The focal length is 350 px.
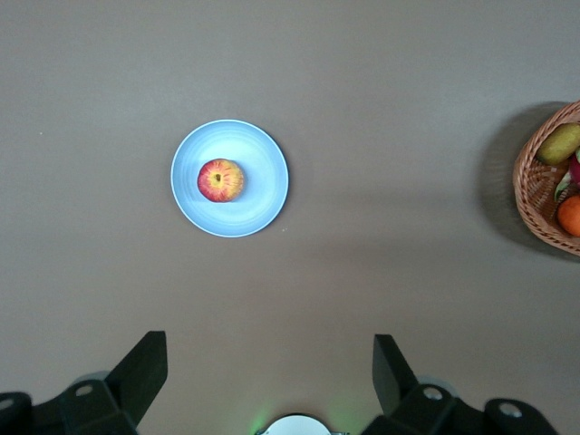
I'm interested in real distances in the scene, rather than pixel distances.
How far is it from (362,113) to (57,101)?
52.0 centimetres

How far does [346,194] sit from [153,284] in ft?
1.299

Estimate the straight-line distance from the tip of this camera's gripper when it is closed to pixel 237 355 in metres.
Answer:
0.569

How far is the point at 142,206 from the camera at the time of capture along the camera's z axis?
63.0 cm

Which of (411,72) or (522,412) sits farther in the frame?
(411,72)

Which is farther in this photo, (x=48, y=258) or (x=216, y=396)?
(x=216, y=396)

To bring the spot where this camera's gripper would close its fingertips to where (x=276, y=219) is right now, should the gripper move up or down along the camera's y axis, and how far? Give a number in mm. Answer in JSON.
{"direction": "up", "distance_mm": 65}

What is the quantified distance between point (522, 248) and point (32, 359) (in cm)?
96.9

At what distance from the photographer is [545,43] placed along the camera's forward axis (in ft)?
1.857

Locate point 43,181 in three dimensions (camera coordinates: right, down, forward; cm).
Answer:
(-44.6, -7.1, 62.4)

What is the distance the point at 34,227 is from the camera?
64.1 cm

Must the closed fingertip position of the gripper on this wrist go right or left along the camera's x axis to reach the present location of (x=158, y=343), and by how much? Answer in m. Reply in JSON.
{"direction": "left", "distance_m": 0.044}

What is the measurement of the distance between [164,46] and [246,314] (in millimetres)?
490

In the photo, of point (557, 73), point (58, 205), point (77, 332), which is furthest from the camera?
point (77, 332)

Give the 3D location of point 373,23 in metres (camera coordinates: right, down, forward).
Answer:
(0.131, -0.321, 0.564)

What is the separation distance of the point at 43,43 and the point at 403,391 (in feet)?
2.413

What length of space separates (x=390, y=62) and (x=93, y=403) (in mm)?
610

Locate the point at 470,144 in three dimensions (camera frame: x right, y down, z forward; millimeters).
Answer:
(305, -132, 599)

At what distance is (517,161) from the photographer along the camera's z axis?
58.0 centimetres

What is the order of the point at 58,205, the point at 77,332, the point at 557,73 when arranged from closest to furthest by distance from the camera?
the point at 557,73 < the point at 58,205 < the point at 77,332

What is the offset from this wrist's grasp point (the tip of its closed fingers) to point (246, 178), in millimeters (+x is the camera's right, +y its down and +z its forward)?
(-71, -137, 446)

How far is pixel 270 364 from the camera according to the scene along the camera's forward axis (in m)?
0.691

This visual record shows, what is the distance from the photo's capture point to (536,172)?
22.92 inches

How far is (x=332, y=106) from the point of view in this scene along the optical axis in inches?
23.25

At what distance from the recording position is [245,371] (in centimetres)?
69.4

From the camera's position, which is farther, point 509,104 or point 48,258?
point 48,258

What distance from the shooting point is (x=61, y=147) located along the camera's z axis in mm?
611
